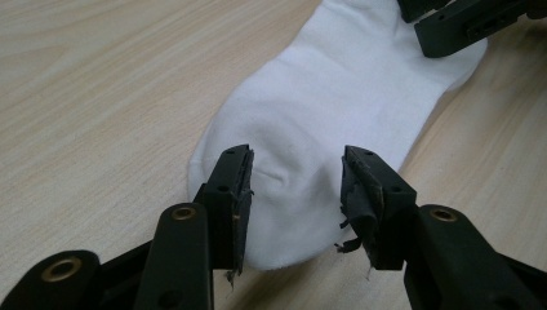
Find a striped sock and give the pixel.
I can't tell, because I don't see any striped sock.
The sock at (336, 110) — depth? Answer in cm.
12.7 cm from the camera.
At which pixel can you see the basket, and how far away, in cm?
The camera can't see the basket from here.
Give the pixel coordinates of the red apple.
I can't spot any red apple.
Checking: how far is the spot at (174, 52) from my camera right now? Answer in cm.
About 14.9 cm from the camera.
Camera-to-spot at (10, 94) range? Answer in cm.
It's about 12.6 cm away.
